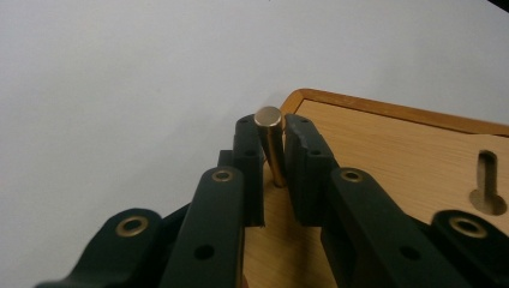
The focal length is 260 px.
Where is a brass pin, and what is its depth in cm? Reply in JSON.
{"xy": [271, 141], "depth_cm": 8.8}
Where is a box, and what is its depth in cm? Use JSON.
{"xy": [384, 156], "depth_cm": 10.6}
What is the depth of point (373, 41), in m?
0.22
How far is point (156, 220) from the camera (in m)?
0.06
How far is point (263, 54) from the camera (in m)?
0.18
